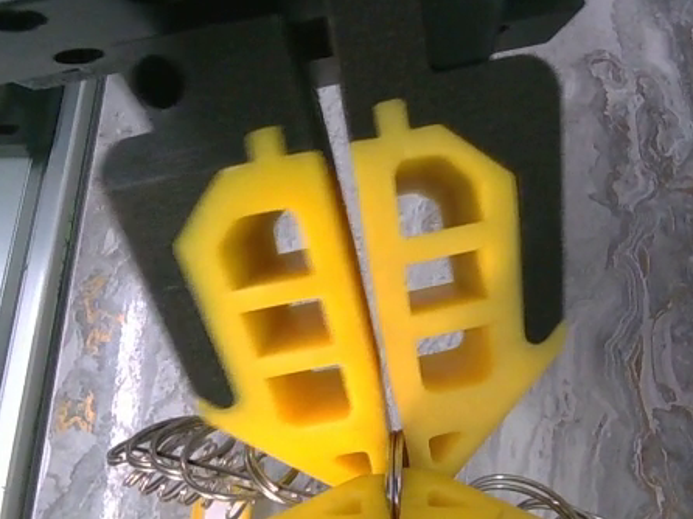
Input: camera to the point at (409, 459) distance pls
Reply in plain English.
Output: In this image, the depth of the point at (409, 459) is roughly 9.2 centimeters.
Input: nearer the camera? the point at (410, 428) or the point at (56, 92)
Reply in plain English.
Output: Of the two, the point at (410, 428) and the point at (56, 92), the one nearest the camera is the point at (410, 428).
Input: Guess how far the point at (592, 296) is from the lens. Reply in plain English.
Output: In this image, the depth of the point at (592, 296) is roughly 28.3 centimeters.
